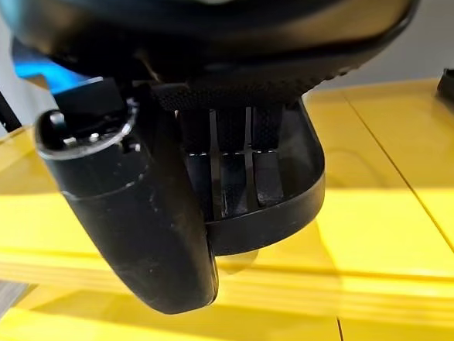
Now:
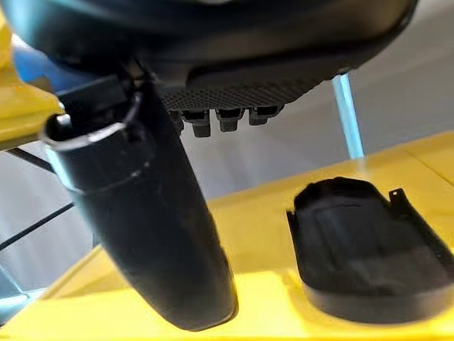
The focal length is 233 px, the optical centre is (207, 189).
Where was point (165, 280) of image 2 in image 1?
on the gripper
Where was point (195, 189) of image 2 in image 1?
on the gripper
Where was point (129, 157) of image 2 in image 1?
on the gripper
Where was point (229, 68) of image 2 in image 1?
on the gripper
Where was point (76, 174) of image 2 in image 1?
on the gripper
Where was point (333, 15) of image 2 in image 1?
on the gripper
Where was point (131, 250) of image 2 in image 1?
on the gripper
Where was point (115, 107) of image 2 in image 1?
on the gripper
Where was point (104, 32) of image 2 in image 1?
on the gripper
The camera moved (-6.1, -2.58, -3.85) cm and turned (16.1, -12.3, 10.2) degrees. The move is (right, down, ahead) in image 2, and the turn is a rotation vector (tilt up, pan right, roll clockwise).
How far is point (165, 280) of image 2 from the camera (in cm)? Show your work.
Same point in image 1: it moves with the camera, so can't triangulate
Estimated depth ≈ 6.8 cm
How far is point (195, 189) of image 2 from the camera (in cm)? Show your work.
Same point in image 1: it moves with the camera, so can't triangulate
Estimated depth ≈ 7.0 cm
